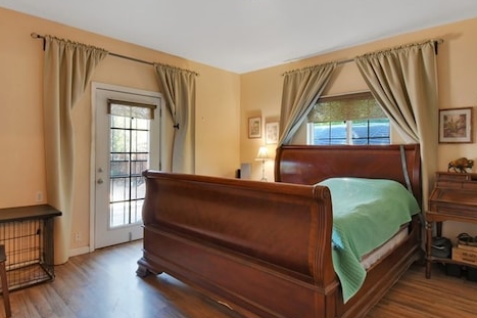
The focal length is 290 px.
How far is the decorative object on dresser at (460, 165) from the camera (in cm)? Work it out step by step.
Edges: (448, 163), (473, 166)
Real size: about 27.3 cm
Size in the image = sqrt((473 - 448)^2 + (166 - 163)^2) = 25 px
Distance = focal length * real size / size in the image = 290 * 27.3 / 25 = 316.7 cm
